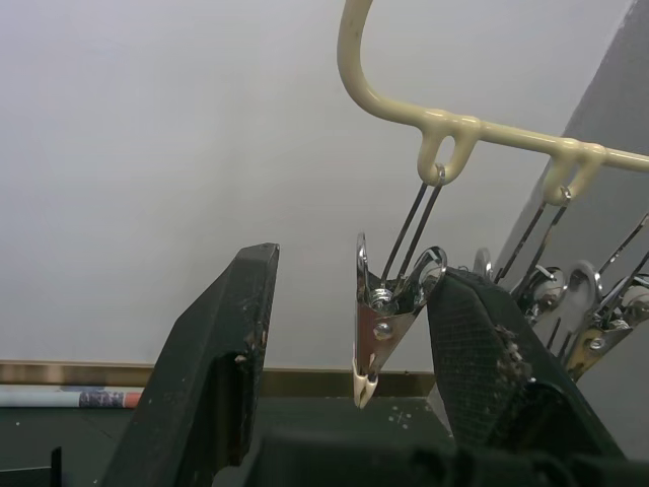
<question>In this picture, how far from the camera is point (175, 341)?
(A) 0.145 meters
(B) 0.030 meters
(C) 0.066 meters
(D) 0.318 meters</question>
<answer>C</answer>
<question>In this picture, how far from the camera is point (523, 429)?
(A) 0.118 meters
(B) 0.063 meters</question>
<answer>B</answer>
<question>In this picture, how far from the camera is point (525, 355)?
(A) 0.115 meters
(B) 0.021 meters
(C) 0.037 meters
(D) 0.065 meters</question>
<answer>D</answer>
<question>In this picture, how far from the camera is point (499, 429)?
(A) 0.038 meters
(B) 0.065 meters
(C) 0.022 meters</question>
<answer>B</answer>
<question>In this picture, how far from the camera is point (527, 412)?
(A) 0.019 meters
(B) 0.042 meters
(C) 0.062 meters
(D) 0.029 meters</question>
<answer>C</answer>
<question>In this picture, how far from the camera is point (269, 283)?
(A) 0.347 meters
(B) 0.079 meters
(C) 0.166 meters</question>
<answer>B</answer>
